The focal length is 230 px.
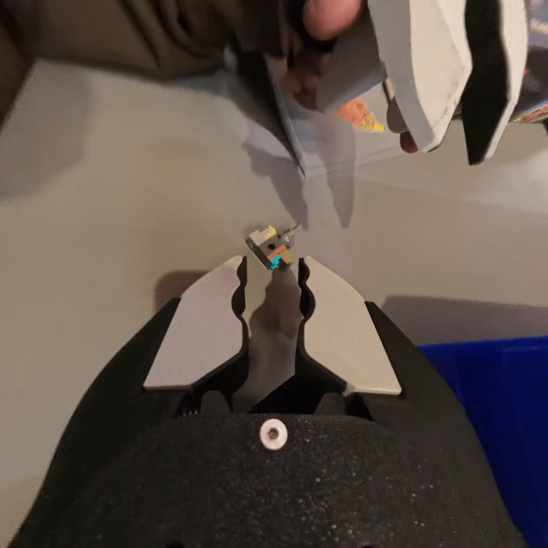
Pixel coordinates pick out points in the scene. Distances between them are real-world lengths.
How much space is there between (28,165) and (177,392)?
204 millimetres

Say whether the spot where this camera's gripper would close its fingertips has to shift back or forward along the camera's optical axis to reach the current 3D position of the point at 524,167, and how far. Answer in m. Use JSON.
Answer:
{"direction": "forward", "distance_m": 0.132}

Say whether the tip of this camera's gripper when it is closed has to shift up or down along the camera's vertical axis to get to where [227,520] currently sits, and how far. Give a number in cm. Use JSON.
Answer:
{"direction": "down", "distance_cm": 5.0}

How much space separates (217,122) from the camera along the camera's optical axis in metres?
0.20

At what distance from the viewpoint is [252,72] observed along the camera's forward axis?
23.0 centimetres

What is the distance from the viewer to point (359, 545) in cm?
3.7

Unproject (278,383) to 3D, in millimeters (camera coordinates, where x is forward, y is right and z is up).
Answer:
(152, 3, -73)

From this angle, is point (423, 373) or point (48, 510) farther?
point (423, 373)

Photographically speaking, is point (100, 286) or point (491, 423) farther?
point (100, 286)

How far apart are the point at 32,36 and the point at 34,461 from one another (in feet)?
0.93

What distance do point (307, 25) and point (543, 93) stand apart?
0.34 m

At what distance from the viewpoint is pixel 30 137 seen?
0.17 metres

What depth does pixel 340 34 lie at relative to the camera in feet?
0.33

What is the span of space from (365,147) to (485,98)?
5.82 inches

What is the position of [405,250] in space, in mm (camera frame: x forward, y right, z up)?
(206, 118, 21)

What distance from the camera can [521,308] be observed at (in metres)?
0.21

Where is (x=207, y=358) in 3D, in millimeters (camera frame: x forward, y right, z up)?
(70, -20, -26)

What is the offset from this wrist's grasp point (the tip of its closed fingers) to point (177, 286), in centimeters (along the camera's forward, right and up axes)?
(1.3, -6.6, -1.7)

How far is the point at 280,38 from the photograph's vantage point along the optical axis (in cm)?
16.9

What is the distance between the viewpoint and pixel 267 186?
7.71 inches

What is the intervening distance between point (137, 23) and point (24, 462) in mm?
282

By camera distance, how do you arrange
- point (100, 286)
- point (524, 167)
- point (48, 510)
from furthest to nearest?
point (524, 167) → point (100, 286) → point (48, 510)

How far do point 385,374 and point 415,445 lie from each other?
1.8 cm

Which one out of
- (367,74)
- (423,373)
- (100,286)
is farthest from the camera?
(100,286)

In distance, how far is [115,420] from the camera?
55 mm

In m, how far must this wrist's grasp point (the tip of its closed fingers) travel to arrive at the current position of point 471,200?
0.24

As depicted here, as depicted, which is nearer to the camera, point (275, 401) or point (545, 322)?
point (275, 401)
